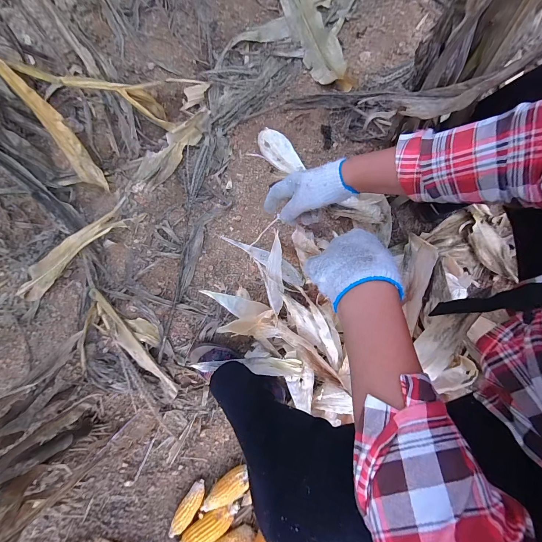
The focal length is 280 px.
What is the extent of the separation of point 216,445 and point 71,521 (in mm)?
335

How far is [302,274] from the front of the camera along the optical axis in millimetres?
679

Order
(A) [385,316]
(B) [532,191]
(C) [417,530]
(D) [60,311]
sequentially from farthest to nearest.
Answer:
(D) [60,311]
(B) [532,191]
(A) [385,316]
(C) [417,530]

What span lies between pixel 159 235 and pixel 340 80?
628 millimetres

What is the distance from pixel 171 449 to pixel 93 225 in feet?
1.956

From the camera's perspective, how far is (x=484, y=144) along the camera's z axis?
0.281 m

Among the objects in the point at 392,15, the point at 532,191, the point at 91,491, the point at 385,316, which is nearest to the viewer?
the point at 385,316

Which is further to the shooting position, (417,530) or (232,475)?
(232,475)

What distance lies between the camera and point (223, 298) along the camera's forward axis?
56.5cm

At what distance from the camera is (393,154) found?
13.45 inches

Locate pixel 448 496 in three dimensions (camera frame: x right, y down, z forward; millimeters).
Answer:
(110, 140, 173)

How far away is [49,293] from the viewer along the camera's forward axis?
753 mm

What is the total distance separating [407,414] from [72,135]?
851mm

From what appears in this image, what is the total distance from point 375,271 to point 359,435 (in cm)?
13.9

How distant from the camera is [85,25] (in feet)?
2.606

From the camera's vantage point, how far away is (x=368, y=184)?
0.371 metres

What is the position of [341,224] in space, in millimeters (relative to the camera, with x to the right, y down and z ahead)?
(179, -117, 708)

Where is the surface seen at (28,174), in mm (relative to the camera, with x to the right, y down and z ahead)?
(-603, -240, 691)

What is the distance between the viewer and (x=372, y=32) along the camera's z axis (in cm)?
83.5

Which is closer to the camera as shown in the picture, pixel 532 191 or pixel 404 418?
pixel 404 418

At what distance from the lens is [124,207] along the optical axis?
0.804 m

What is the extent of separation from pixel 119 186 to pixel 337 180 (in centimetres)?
69.7

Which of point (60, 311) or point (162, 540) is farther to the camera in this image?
point (60, 311)
